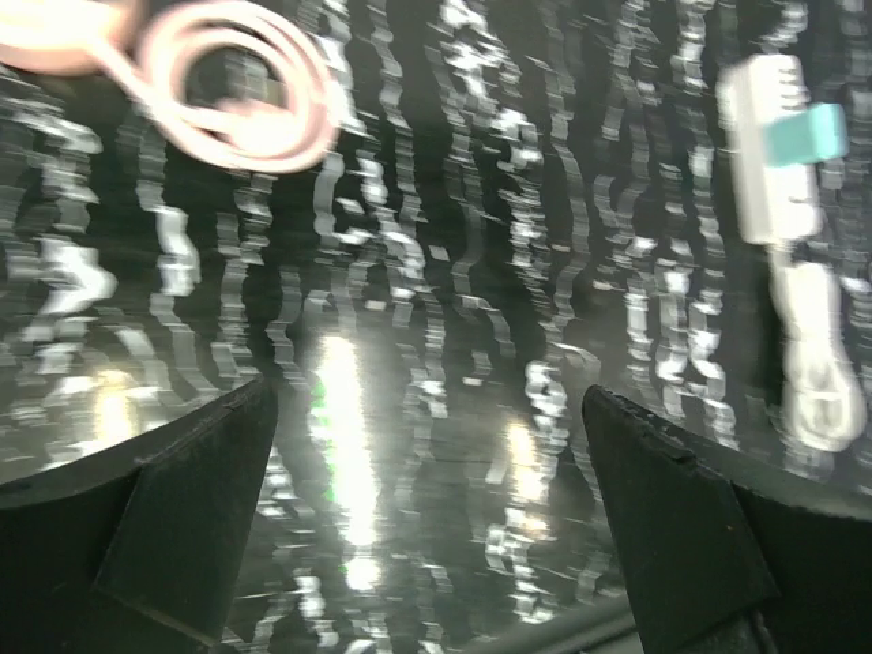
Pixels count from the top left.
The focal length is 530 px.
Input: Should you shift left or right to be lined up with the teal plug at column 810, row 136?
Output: right
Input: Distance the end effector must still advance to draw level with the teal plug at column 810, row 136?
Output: 31.2 cm
